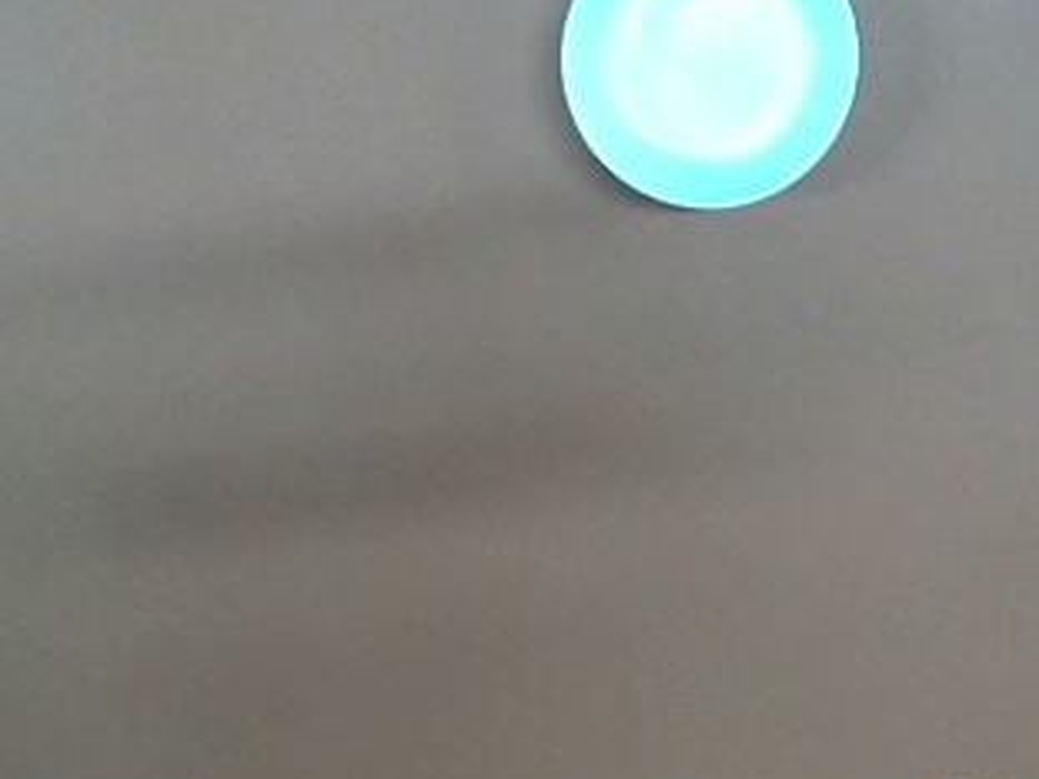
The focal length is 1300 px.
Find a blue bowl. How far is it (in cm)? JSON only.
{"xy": [709, 58], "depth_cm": 56.3}
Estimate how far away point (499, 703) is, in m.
0.639
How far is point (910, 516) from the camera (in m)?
0.610
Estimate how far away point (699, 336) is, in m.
0.593
